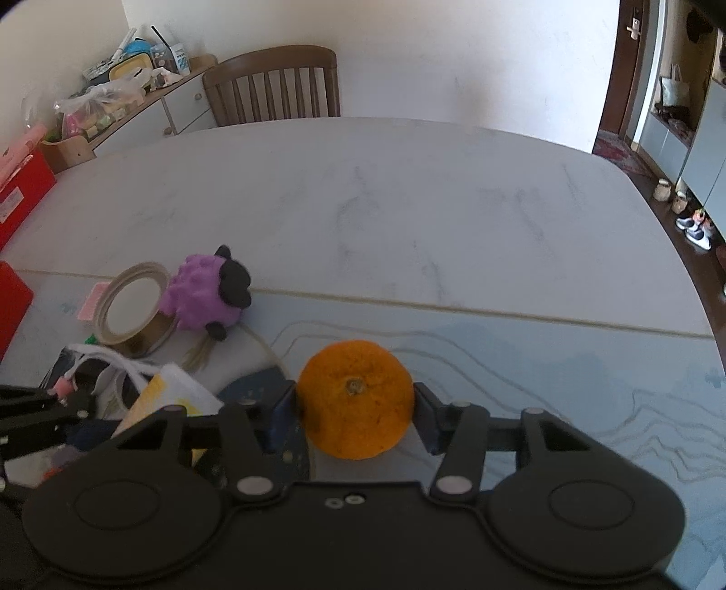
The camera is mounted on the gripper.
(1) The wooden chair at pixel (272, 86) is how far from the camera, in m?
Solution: 0.870
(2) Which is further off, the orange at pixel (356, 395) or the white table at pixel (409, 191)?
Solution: white table
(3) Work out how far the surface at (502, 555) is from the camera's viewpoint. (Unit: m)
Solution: 0.038
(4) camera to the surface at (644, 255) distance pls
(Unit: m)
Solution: 0.218
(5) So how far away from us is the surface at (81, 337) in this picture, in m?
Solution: 0.223
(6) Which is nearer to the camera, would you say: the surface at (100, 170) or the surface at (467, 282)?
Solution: surface at (467, 282)
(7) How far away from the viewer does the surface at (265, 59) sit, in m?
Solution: 0.781
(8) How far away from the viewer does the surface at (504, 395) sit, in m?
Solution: 0.170
